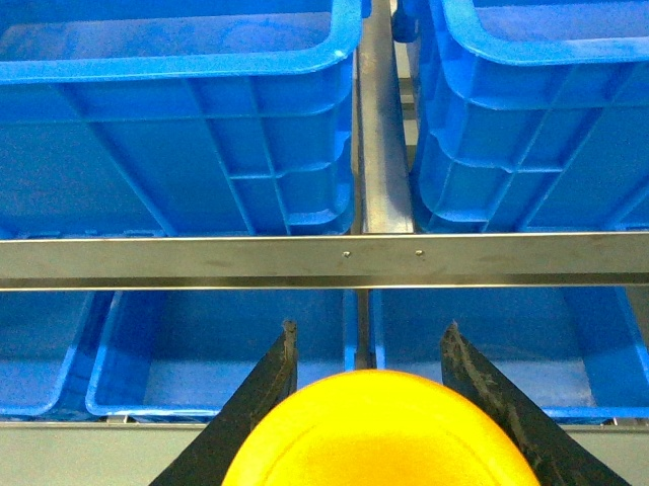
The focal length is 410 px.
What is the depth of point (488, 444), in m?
0.07
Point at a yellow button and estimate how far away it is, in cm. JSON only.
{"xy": [372, 427], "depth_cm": 6.4}
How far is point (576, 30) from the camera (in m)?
0.43
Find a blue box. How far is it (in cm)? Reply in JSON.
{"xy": [178, 349], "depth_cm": 81.2}
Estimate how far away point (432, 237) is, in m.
0.29
